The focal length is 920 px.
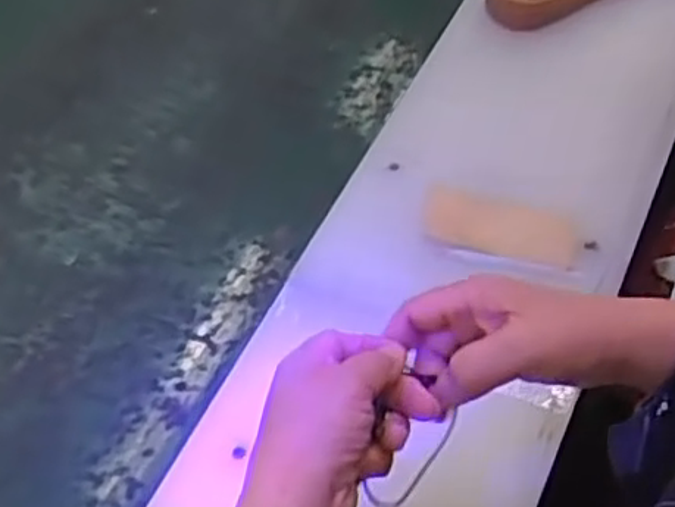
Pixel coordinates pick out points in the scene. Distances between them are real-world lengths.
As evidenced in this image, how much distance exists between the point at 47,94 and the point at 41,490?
1.523 ft

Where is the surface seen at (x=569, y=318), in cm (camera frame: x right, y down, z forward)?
(11.8, 3.3, 46.3)

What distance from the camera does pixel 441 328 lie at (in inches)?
19.57

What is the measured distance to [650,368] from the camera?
46.5cm

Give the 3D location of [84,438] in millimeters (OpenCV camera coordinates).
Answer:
(-196, 144, 731)

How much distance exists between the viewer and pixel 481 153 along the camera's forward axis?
0.852 meters

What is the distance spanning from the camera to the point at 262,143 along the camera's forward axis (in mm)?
893

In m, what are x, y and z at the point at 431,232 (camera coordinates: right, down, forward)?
(0.078, -0.017, 0.759)

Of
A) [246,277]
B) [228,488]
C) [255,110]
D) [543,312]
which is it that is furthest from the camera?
[255,110]

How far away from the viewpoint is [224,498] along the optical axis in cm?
65.2

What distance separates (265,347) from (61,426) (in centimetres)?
17.4

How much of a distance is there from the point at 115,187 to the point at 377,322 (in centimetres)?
30.2

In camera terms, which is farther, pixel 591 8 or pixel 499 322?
pixel 591 8

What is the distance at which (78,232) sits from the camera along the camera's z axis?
858 millimetres

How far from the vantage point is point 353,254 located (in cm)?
76.6

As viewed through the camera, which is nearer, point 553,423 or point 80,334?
point 553,423

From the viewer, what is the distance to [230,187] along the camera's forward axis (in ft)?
2.864

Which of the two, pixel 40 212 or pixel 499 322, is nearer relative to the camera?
pixel 499 322

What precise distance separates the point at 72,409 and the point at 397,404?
37.2 cm

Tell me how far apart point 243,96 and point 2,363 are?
1.115 feet

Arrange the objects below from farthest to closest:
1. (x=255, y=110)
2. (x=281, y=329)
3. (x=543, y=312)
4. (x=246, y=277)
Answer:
(x=255, y=110) > (x=246, y=277) > (x=281, y=329) > (x=543, y=312)

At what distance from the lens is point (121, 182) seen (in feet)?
2.916

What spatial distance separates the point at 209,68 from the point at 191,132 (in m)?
0.081
